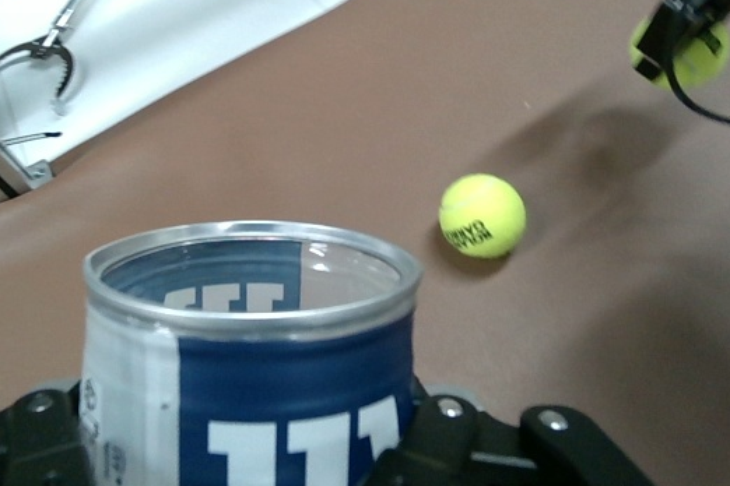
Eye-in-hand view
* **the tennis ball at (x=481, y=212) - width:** 0.07 metres
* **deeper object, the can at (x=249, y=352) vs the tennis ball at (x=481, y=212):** The tennis ball
